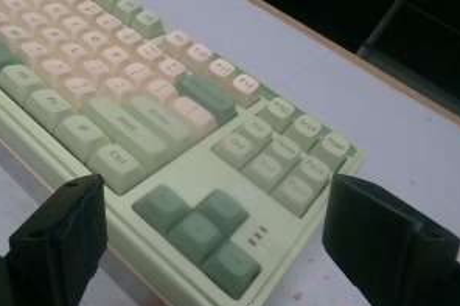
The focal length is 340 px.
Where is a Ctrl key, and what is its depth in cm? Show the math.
Position in the image: (112, 162)
Edge pixels: (97, 150), (134, 184)
Size in pixels = √((134 - 97)² + (184 - 150)²) = 50 px
Real size ≈ 2.2 cm
Depth = focal length · real size / size in pixels = 340 · 2.2 / 50 = 15.0 cm
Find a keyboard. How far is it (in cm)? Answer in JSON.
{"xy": [111, 98], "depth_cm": 18.0}
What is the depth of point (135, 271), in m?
0.142
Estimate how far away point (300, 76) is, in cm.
33.0
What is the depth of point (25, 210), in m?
0.153
